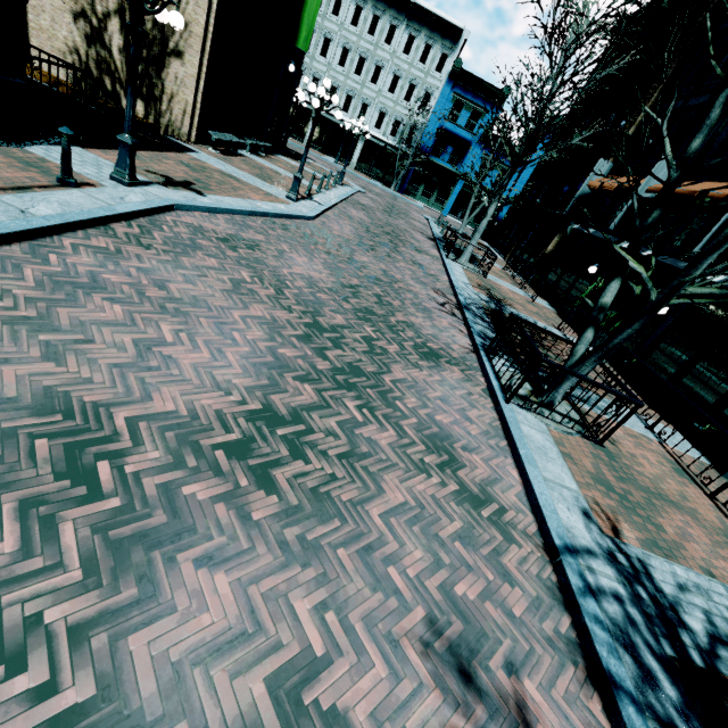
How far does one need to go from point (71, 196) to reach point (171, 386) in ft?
15.4

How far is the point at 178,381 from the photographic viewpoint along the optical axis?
3850 millimetres

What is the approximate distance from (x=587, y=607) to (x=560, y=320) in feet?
47.3

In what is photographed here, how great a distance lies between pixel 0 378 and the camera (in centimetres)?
305

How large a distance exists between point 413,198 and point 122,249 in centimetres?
3607

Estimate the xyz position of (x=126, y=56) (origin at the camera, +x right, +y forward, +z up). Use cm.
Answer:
(-823, 1262, 1067)

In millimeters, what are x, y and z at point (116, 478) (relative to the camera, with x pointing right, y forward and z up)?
(-1893, 2785, -875)

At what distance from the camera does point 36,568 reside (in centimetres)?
217

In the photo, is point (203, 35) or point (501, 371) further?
point (203, 35)

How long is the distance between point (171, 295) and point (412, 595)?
4.73 metres

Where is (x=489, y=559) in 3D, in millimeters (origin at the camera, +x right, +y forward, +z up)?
(1260, 3648, -1955)

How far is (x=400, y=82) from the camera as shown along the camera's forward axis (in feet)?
109

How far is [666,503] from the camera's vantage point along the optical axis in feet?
19.5

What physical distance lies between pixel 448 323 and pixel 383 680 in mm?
7803

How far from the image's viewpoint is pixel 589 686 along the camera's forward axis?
3.00 m

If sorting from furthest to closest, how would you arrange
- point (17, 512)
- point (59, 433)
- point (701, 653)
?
1. point (701, 653)
2. point (59, 433)
3. point (17, 512)

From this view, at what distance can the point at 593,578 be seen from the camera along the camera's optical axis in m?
3.82

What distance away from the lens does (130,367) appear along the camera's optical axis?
3.73 metres

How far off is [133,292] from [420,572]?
15.6ft

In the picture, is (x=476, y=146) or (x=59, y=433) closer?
(x=59, y=433)

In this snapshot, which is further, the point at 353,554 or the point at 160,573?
the point at 353,554

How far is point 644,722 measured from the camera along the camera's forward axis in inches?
109

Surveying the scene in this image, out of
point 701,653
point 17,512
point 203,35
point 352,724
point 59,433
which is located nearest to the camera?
point 352,724
